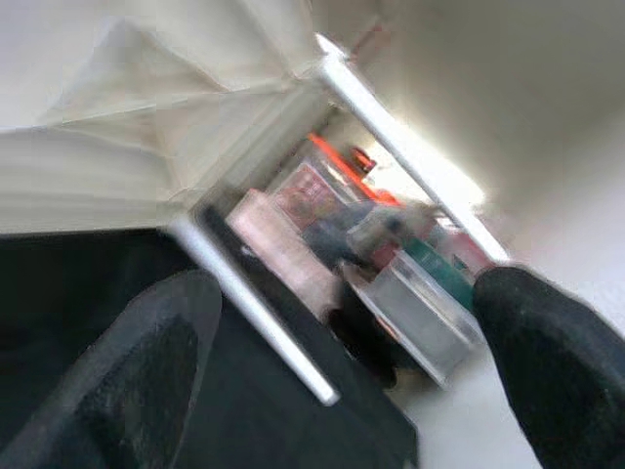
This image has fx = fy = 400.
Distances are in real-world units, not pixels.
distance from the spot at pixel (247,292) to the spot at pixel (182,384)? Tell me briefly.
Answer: About 51.4cm apart.
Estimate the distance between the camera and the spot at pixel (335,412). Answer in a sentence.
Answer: The depth is 61.4cm.
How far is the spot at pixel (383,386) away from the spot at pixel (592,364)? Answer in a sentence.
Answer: I get 88.5cm.
